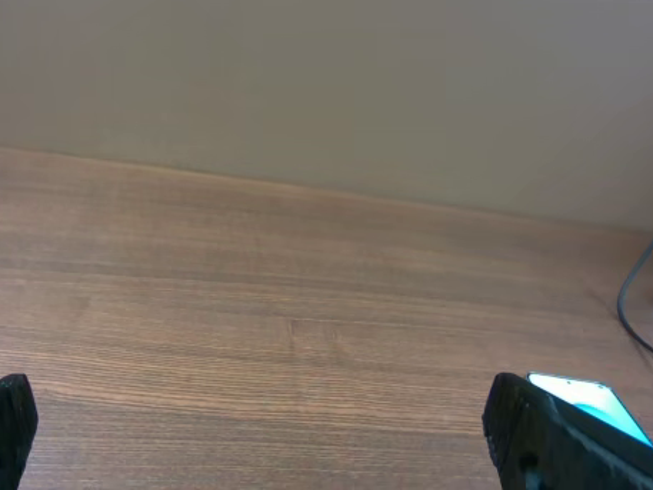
(1) The phone is on the left or the right of the end effector?
Solution: Right
(2) What advance is still needed to bring the fingertips level with the phone, in millimeters?
Solution: 194 millimeters
